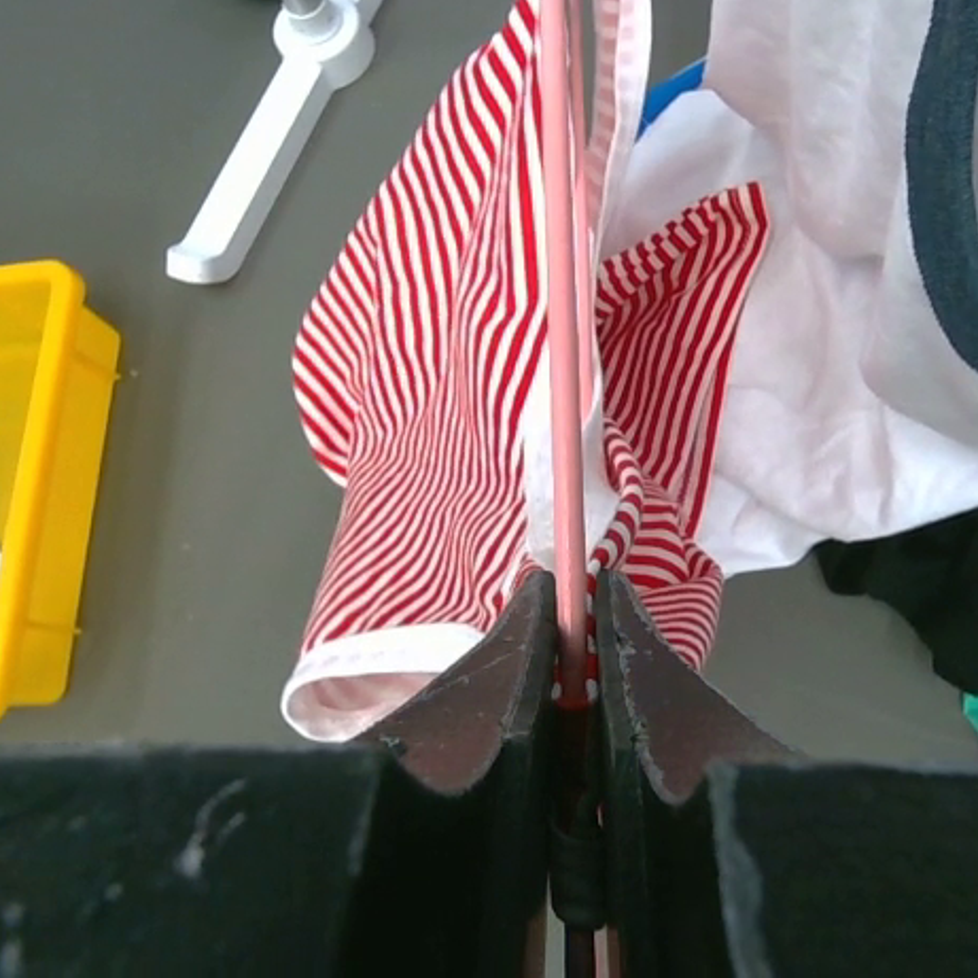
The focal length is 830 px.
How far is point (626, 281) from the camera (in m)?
0.408
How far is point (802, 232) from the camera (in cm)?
36.9
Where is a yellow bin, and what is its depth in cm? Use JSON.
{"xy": [18, 357], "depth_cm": 50.9}
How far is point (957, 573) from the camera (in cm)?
34.9
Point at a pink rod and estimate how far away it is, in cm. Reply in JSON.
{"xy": [565, 416], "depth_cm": 12.7}
